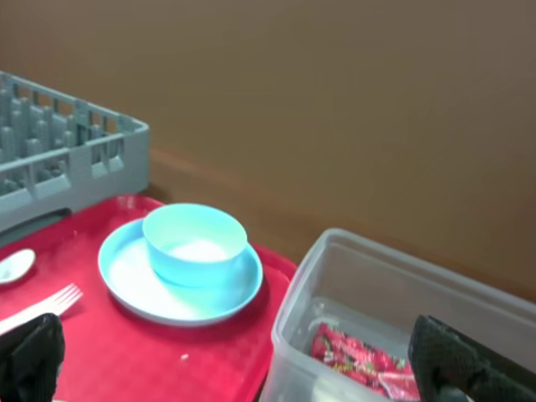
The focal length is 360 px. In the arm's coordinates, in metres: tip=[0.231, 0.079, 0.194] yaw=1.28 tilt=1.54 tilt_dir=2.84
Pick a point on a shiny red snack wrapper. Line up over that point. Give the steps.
Shiny red snack wrapper: at (363, 362)
Going straight down, the gripper lands: below the picture
Error right in the picture ≈ 0.159 m
Error up in the picture ≈ 0.168 m
Picture right, in the arm's axes = (cos(yaw), sin(yaw)) = (cos(1.28), sin(1.28)) = (0.287, 0.958)
Picture up, in the arm's axes = (-sin(yaw), cos(yaw)) = (-0.958, 0.287)
Move = error right · picture right + error up · picture up = 0.159 · (0.287, 0.958) + 0.168 · (-0.958, 0.287) = (-0.115, 0.201) m
Target = tip + move = (0.231, 0.079) + (-0.115, 0.201) = (0.116, 0.280) m
Length of the move = √((-0.115)² + 0.201²) = 0.232 m
Lined up already (within 0.02 m)? 0.232 ≥ 0.02, so no
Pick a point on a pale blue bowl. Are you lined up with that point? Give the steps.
Pale blue bowl: at (197, 236)
Going straight down, the gripper lands: below the picture
Error right in the picture ≈ -0.017 m
Error up in the picture ≈ 0.326 m
Picture right, in the arm's axes = (cos(yaw), sin(yaw)) = (cos(1.28), sin(1.28)) = (0.287, 0.958)
Picture up, in the arm's axes = (-sin(yaw), cos(yaw)) = (-0.958, 0.287)
Move = error right · picture right + error up · picture up = -0.017 · (0.287, 0.958) + 0.326 · (-0.958, 0.287) = (-0.317, 0.077) m
Target = tip + move = (0.231, 0.079) + (-0.317, 0.077) = (-0.086, 0.156) m
Length of the move = √((-0.317)² + 0.077²) = 0.326 m
Lined up (within 0.02 m)? 0.326 ≥ 0.02, so no
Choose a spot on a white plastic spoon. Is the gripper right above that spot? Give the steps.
White plastic spoon: at (12, 267)
Going straight down, the gripper lands: below the picture
Error right in the picture ≈ -0.195 m
Error up in the picture ≈ 0.226 m
Picture right, in the arm's axes = (cos(yaw), sin(yaw)) = (cos(1.28), sin(1.28)) = (0.287, 0.958)
Picture up, in the arm's axes = (-sin(yaw), cos(yaw)) = (-0.958, 0.287)
Move = error right · picture right + error up · picture up = -0.195 · (0.287, 0.958) + 0.226 · (-0.958, 0.287) = (-0.272, -0.122) m
Target = tip + move = (0.231, 0.079) + (-0.272, -0.122) = (-0.041, -0.043) m
Length of the move = √((-0.272)² + (-0.122)²) = 0.298 m
Lined up (within 0.02 m)? 0.298 ≥ 0.02, so no
